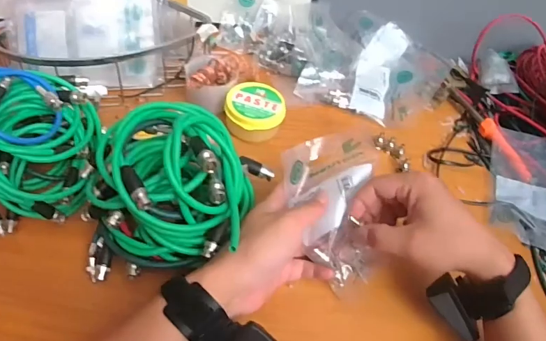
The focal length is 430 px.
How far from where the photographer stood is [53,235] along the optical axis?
0.391 meters

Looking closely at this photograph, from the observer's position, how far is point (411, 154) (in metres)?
0.542

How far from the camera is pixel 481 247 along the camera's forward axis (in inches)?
12.86

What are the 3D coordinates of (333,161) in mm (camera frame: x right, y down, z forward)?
(61, -9, 427)

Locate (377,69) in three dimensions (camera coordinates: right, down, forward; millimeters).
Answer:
(158, -145, 606)

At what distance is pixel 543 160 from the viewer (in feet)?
1.768

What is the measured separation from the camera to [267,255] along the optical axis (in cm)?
32.8

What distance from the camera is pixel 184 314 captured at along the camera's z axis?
11.74 inches

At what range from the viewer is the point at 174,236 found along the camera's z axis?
1.187 feet

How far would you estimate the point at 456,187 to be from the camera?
526 mm

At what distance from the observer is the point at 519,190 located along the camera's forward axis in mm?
528

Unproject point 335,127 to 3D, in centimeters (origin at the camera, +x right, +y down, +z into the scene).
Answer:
(8.6, -5.7, 57.5)
